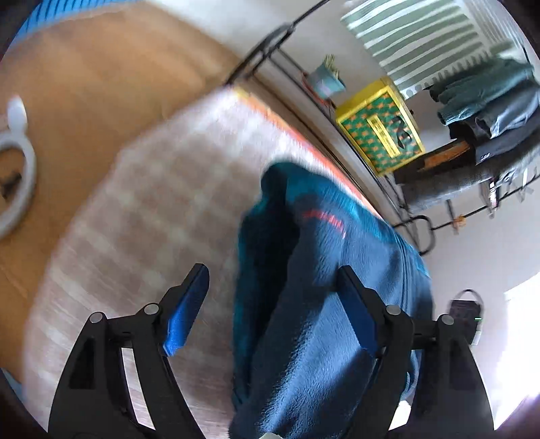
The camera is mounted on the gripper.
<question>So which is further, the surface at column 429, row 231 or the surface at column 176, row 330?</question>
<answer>It would be the surface at column 429, row 231.</answer>
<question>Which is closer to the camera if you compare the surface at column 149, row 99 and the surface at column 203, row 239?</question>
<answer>Going with the surface at column 203, row 239.</answer>
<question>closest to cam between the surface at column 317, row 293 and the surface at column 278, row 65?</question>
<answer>The surface at column 317, row 293, I think.</answer>
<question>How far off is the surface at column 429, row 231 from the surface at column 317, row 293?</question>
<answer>The distance is about 1527 mm.</answer>
